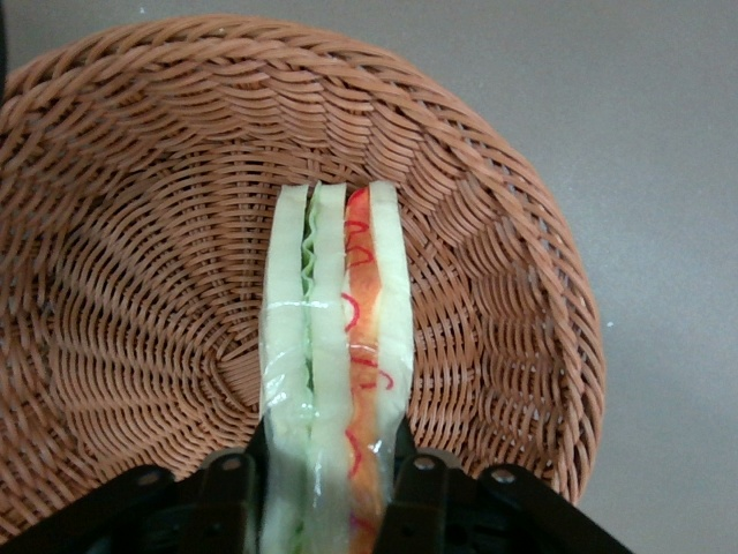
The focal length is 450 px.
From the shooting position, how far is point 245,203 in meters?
0.201

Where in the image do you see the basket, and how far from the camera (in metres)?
(127,267), 0.209 metres

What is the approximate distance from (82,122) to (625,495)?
1.053ft

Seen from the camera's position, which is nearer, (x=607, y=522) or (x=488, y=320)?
(x=488, y=320)

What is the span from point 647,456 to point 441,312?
0.148m

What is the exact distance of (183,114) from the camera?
0.179m

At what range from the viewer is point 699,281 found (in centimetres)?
22.2

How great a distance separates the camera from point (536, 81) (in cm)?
20.2

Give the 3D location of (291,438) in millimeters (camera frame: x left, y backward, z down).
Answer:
(23, -127, 44)

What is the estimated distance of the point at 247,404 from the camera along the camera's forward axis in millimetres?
223

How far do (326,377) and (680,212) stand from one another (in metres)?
0.192

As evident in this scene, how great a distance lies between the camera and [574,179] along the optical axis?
0.211 m

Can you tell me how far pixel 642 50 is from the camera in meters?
0.199

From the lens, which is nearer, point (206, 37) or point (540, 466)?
point (206, 37)

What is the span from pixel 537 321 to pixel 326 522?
110mm

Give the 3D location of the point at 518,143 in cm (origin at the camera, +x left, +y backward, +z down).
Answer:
(-6.8, -20.8, -6.5)

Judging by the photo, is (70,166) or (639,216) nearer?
(70,166)

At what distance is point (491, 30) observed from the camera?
19.7 cm

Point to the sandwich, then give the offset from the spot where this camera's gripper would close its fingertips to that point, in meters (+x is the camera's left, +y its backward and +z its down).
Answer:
(334, 369), offset (-0.001, 0.028, -0.026)
